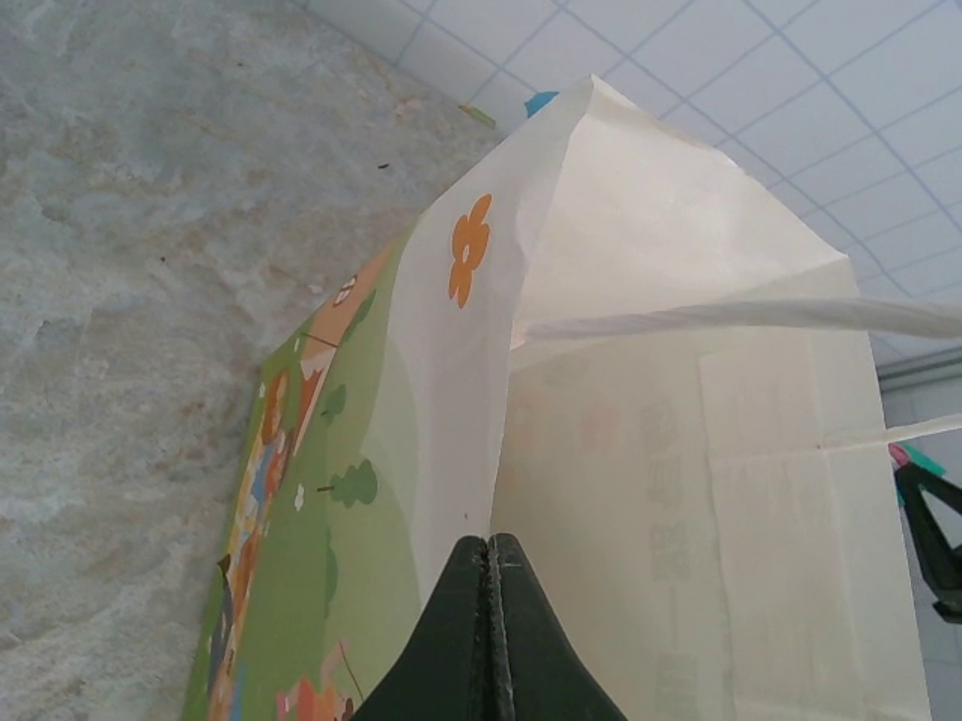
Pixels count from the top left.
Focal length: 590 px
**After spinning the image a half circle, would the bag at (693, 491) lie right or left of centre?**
left

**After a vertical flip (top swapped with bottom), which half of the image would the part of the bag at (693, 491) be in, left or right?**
right

